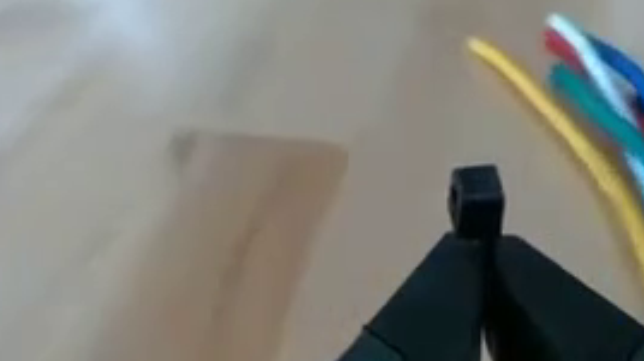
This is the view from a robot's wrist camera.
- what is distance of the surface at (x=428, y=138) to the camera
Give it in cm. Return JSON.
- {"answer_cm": 21.0}
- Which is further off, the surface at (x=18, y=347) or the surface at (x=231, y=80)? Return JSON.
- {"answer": "surface at (x=231, y=80)"}
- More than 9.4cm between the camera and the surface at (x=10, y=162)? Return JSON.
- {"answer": true}
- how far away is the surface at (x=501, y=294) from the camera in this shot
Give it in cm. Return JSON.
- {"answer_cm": 8.8}
